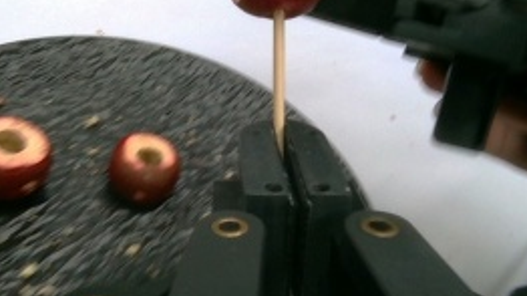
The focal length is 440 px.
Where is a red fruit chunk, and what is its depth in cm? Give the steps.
Position in the image: (5, 148)
Endpoints: (5, 117), (5, 198)
Size in the image = 198 - 117 = 81 px
Physical size ≈ 2.9 cm
Depth = focal length · physical size / size in the image = 440 · 2.9 / 81 = 15.8 cm
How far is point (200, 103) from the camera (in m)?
0.231
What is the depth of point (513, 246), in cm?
25.2
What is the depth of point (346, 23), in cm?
13.4
